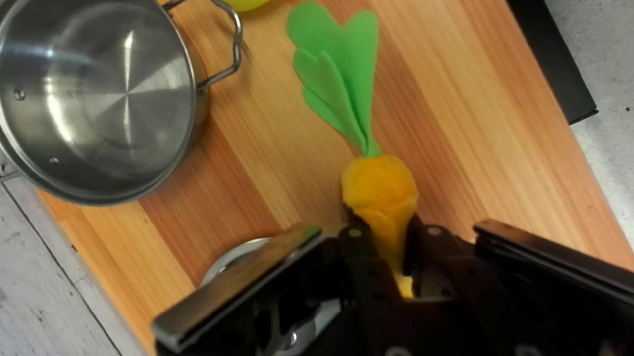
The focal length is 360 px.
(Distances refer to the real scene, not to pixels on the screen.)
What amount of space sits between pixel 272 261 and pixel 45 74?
161 mm

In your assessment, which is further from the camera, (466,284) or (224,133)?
(224,133)

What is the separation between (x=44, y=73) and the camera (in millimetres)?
181

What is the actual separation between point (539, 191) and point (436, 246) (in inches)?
3.38

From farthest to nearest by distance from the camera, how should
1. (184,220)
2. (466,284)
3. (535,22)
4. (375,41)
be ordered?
(535,22), (184,220), (375,41), (466,284)

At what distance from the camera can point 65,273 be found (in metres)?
0.20

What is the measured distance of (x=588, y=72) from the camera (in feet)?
2.25

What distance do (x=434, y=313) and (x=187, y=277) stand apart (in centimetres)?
15.6

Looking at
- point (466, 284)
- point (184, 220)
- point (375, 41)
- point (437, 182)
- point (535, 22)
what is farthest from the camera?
point (535, 22)

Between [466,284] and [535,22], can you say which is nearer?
[466,284]

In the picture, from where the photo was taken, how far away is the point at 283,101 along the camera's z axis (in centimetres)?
17.8

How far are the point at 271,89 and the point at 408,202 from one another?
0.09m

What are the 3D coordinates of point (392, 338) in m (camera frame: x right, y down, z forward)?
(0.015, 0.031, 0.071)

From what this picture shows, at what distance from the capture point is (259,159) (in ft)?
0.61

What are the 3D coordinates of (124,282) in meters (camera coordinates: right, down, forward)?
(-0.110, 0.060, 0.209)

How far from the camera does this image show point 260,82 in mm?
178

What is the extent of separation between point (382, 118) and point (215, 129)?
0.275 ft

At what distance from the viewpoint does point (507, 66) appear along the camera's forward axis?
16.3 cm

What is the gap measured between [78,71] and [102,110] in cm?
2.2

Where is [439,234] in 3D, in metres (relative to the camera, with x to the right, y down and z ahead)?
(0.043, 0.020, 0.127)

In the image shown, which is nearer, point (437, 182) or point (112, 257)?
point (437, 182)

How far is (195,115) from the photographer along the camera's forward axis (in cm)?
16.7

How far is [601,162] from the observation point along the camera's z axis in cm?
71.5
